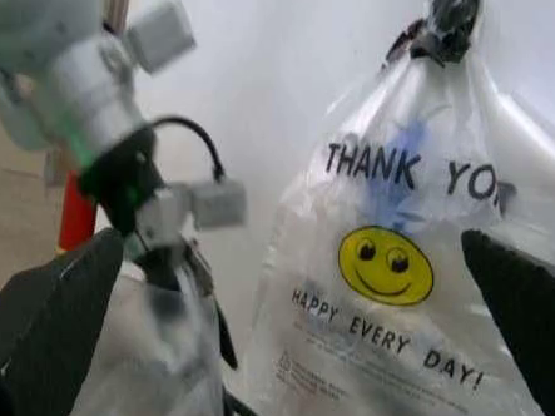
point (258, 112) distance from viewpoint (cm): 68
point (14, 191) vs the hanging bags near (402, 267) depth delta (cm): 130
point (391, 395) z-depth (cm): 42
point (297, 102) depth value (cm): 63
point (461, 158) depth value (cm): 42
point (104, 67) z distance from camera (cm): 29
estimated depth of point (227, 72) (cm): 74
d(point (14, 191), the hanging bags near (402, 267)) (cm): 184
